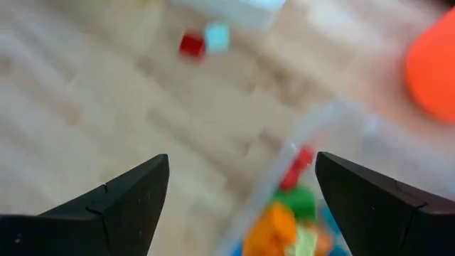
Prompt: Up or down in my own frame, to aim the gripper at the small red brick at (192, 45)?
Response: up

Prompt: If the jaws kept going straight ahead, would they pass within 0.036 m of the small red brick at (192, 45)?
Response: no

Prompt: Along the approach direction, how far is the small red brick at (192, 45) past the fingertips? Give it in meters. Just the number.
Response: 0.258

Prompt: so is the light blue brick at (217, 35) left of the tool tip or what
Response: yes

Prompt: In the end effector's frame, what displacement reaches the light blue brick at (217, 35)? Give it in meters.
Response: left by 0.025, up by 0.061, forward by 0.265

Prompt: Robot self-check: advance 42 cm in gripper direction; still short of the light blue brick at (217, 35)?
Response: no

